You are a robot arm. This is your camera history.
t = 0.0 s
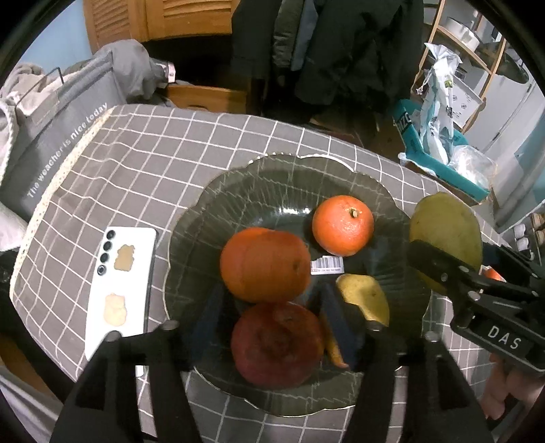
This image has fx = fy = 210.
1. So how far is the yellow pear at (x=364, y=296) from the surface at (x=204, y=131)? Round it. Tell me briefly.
It's about 28 centimeters.
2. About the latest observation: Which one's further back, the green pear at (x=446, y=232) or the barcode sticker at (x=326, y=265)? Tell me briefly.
The barcode sticker lies farther out.
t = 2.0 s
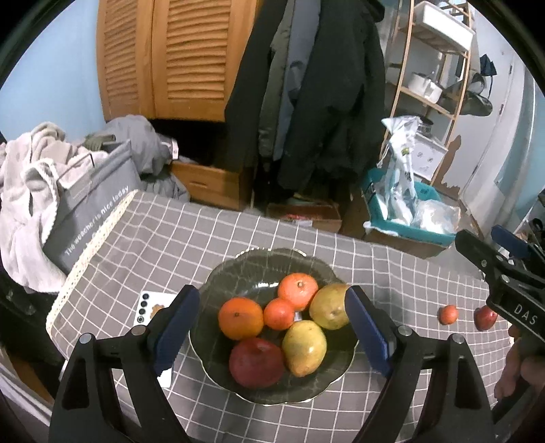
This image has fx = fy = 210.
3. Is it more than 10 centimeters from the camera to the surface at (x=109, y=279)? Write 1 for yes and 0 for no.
1
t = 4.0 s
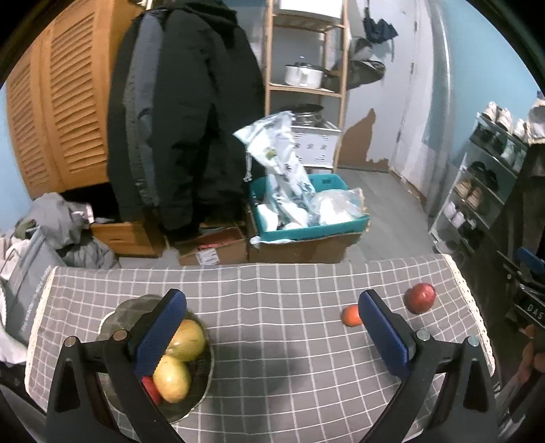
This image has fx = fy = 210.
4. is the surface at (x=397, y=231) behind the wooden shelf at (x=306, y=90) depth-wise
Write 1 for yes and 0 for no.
1
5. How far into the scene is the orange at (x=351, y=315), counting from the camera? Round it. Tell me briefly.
I'd estimate 34 centimeters.
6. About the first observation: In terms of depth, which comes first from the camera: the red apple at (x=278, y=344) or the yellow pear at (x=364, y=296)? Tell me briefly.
The red apple is closer.
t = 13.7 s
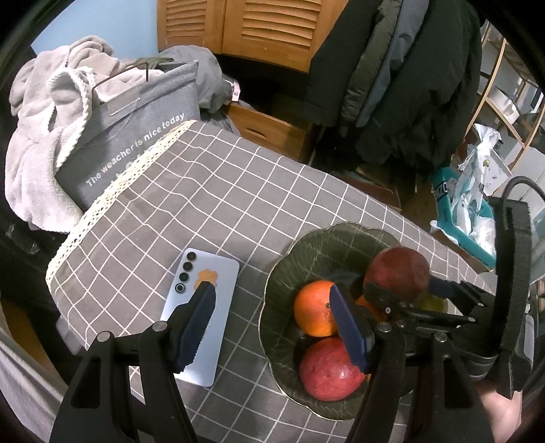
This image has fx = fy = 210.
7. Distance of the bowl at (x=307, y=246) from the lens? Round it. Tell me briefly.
It's 28 centimeters away.
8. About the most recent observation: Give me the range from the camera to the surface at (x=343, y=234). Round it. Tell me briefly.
Close to 29 centimeters.
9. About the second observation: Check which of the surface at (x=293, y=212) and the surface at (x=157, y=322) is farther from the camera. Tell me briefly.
The surface at (x=293, y=212) lies farther out.
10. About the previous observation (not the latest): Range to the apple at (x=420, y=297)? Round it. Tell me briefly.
Somewhere near 34 centimeters.
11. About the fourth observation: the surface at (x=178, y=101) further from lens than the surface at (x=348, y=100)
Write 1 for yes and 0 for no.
0
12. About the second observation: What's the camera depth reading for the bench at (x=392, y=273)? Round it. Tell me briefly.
The bench at (x=392, y=273) sits about 36 centimeters away.
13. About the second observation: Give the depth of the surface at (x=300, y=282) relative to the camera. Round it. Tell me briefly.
Somewhere near 30 centimeters.
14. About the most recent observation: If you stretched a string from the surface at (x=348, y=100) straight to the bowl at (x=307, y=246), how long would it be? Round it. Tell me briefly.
That's roughly 40 centimeters.
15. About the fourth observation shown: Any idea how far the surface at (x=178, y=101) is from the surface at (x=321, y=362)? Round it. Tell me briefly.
Roughly 46 centimeters in a straight line.
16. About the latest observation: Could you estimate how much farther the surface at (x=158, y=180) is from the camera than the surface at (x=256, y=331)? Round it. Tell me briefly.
That's about 7 centimeters.
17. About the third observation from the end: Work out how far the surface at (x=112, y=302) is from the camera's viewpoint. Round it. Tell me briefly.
It's roughly 27 centimeters from the lens.
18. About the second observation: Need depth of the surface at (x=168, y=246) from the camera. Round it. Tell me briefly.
37 centimeters from the camera.
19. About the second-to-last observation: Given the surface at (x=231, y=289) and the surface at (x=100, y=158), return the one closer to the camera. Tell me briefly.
The closer one is the surface at (x=231, y=289).
